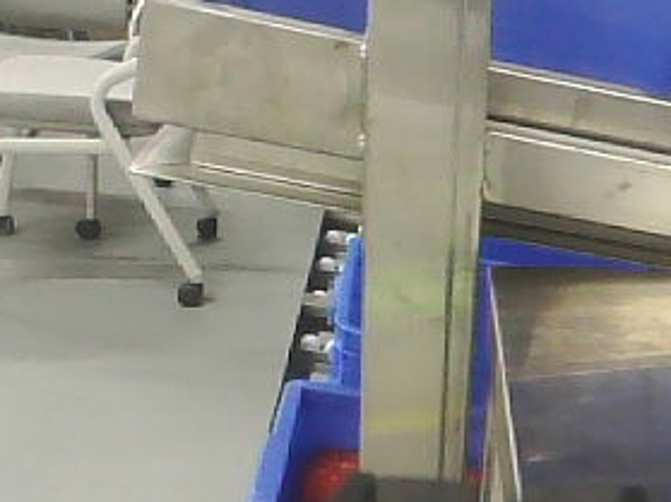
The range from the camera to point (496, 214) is 661 mm.
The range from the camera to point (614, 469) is 435 mm.
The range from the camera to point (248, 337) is 2243 mm.
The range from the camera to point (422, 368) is 666 mm.
